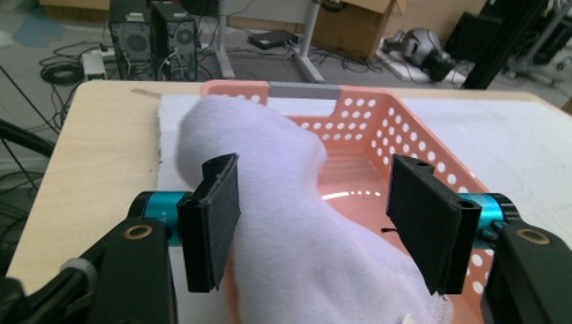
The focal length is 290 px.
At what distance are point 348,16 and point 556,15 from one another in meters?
2.35

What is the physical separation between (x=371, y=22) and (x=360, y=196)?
87.47 inches

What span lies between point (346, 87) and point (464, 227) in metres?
0.27

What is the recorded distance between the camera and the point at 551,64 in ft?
10.62

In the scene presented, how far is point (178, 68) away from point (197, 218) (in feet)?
5.36

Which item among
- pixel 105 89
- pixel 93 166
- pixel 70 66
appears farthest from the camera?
pixel 70 66

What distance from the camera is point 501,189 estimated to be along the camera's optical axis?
378 mm

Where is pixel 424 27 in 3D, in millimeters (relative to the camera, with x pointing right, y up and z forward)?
(1356, 1297, 2823)

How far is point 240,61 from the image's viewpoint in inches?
76.51

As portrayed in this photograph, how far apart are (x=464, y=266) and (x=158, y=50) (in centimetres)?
169.7

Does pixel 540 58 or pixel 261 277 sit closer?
pixel 261 277

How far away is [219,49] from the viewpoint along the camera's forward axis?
5.979 ft

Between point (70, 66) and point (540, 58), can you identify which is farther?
point (540, 58)

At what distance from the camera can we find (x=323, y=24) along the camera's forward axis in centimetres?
230.9

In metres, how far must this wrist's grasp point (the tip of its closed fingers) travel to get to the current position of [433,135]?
0.21

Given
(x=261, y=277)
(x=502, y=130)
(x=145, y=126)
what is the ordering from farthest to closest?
(x=502, y=130)
(x=145, y=126)
(x=261, y=277)

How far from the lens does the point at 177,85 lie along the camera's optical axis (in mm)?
449

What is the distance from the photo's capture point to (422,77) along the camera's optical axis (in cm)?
237.0

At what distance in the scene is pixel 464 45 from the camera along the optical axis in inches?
109.09

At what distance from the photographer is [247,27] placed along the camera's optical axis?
2.38 meters

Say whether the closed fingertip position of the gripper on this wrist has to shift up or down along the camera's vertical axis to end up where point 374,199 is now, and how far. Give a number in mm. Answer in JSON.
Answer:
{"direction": "down", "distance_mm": 34}

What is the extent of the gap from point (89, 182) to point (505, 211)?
1.057 ft

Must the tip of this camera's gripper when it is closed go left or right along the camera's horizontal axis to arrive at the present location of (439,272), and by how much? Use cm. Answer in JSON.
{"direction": "right", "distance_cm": 2.8}

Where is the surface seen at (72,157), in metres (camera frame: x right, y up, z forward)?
(-0.221, 0.004, 0.301)

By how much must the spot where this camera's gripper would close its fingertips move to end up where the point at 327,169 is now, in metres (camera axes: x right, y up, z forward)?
(0.037, -0.003, 0.221)

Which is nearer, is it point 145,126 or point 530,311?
point 530,311

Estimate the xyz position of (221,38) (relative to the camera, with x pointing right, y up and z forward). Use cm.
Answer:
(-38.9, 75.7, 180.1)
